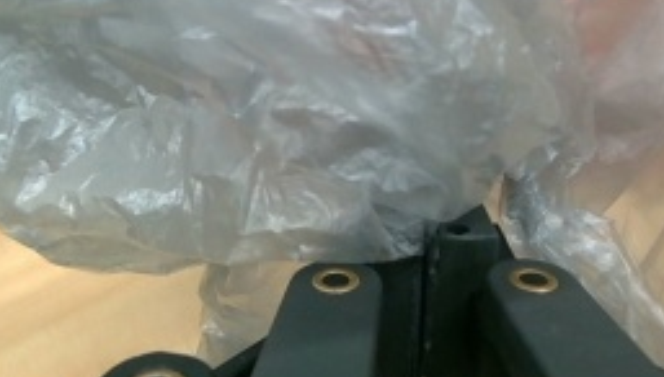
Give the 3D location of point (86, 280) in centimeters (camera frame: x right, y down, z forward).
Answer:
(-13.6, 5.1, 31.8)

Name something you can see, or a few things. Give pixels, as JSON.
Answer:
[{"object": "bag", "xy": [200, 73]}]

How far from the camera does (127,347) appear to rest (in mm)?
277

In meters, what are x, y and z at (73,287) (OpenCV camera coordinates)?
(-0.142, 0.055, 0.315)

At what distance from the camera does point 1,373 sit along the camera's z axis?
278 mm

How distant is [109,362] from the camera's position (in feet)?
0.89

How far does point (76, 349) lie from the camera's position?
28.1 centimetres

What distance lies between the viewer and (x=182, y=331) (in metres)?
0.28

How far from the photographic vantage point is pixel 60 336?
0.950 ft

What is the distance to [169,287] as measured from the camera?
0.988 feet

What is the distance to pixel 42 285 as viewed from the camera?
1.051 feet
